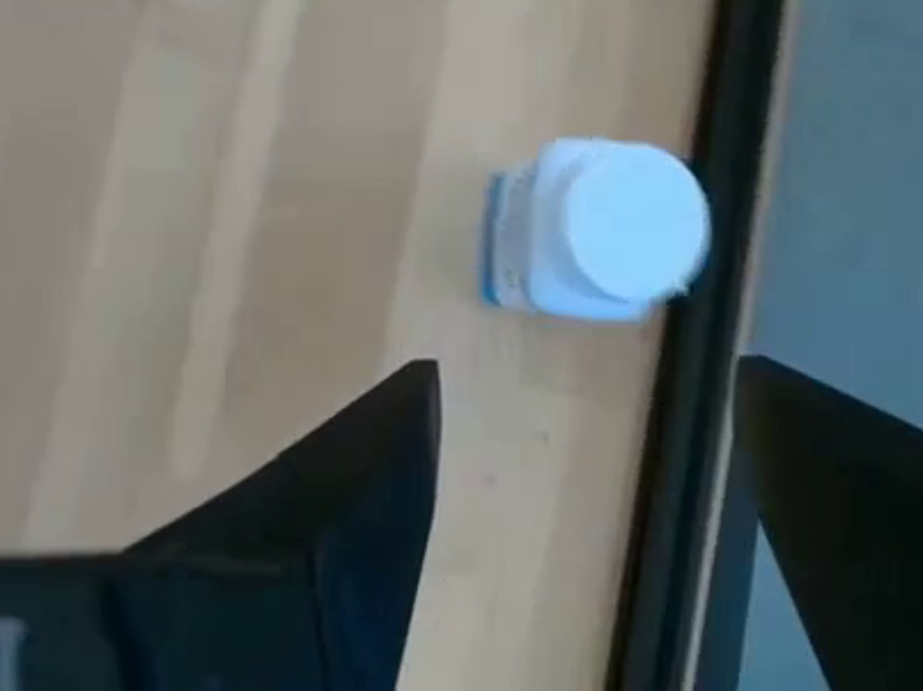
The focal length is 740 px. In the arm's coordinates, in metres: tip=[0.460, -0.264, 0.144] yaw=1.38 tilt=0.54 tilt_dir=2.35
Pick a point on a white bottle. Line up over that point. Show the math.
White bottle: at (598, 212)
Where the gripper would land: (411, 357)
Offset right in the image ≈ 0.030 m
Offset up in the image ≈ 0.038 m
Image right, in the arm's axes = (cos(yaw), sin(yaw)) = (cos(1.38), sin(1.38)) = (0.190, 0.982)
Image up, in the arm's axes = (-sin(yaw), cos(yaw)) = (-0.982, 0.190)
Move = offset right * image right + offset up * image up = 0.030 * (0.190, 0.982) + 0.038 * (-0.982, 0.190) = (-0.032, 0.037) m
Target = tip + move = (0.460, -0.264) + (-0.032, 0.037) = (0.428, -0.227) m
Distance to move = sqrt((-0.032)^2 + 0.037^2) = 0.049 m
Lined up before the move (within 0.02 m)? 0.049 >= 0.02, so no
